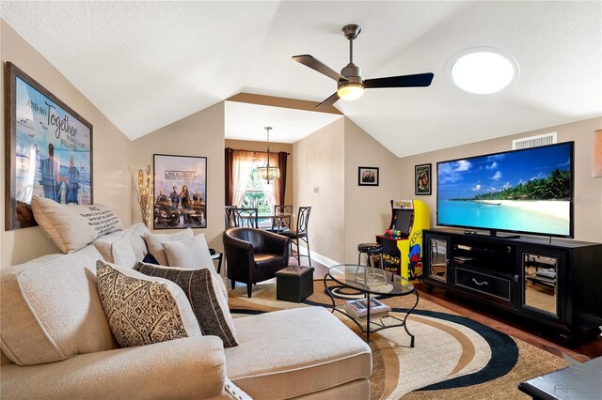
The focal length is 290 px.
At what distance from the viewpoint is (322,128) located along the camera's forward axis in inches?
213

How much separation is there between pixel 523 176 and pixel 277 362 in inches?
120

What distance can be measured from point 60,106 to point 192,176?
2243mm

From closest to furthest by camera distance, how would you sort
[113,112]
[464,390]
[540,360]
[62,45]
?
[62,45]
[464,390]
[540,360]
[113,112]

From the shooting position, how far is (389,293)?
2266mm

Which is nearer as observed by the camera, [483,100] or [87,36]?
[87,36]

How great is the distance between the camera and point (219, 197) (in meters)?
4.01

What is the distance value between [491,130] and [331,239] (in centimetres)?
283

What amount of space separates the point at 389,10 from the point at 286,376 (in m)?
2.57

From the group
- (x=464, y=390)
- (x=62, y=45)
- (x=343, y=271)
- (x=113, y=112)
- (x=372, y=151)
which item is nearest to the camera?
(x=62, y=45)

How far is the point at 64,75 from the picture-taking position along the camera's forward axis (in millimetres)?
1688

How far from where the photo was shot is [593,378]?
3.66 ft

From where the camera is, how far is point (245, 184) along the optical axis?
258 inches

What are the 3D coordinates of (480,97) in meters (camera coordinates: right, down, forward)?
(1.85, -1.07, 3.00)

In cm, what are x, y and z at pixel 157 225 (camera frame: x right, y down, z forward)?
(-185, 33, 373)

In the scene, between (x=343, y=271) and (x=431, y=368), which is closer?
(x=431, y=368)

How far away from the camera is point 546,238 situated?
2.88 m

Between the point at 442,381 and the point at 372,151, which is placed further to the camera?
the point at 372,151

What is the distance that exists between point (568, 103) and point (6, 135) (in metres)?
3.90

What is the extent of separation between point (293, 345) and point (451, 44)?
280cm

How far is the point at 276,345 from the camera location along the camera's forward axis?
1.38 meters

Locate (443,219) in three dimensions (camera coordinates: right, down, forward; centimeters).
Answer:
(191, 26, 389)

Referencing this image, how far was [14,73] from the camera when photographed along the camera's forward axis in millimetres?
1201
